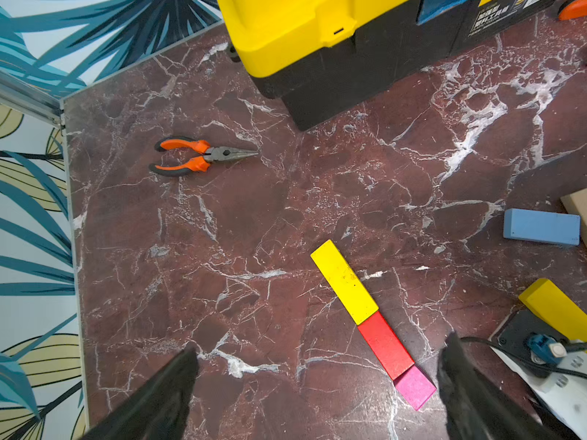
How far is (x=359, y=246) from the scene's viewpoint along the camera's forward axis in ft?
0.951

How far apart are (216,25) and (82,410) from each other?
23.75 inches

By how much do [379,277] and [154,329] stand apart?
0.303m

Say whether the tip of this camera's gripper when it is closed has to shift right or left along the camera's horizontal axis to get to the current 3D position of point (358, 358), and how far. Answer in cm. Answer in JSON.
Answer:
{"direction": "right", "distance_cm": 6.6}

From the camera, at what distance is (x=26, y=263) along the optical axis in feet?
1.349

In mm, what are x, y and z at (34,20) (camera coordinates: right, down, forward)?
(-355, -259, 375)

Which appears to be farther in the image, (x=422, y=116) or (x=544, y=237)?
(x=422, y=116)

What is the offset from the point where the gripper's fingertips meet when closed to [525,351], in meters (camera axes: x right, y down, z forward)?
(0.160, 0.040, 0.070)

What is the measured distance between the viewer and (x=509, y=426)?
0.184ft

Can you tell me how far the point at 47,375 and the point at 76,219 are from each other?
21.5 cm

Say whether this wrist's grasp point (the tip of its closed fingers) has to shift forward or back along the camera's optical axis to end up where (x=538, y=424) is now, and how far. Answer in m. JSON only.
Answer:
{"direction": "back", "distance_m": 0.040}

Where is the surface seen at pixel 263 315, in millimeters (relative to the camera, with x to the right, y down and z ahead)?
(-35, 111, 311)

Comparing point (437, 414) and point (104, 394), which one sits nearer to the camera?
point (437, 414)

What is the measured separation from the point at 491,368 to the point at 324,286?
0.619ft

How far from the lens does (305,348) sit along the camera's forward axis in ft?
0.955

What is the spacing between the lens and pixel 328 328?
28.7 cm

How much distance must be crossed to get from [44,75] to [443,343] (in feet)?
2.296

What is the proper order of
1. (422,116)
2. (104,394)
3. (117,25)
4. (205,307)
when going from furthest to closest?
(117,25), (104,394), (205,307), (422,116)

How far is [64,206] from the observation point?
1.596 ft

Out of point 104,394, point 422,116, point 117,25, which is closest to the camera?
point 422,116

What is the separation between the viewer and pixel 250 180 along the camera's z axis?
1.121ft

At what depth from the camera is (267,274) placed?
1.040 feet

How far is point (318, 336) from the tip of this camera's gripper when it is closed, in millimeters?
210

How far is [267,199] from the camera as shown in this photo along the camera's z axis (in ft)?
1.086

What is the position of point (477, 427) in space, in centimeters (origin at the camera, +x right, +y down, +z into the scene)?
(5.6, 6.0, 7.1)

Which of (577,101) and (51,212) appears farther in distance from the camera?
(51,212)

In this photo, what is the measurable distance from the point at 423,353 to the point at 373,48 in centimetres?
29.4
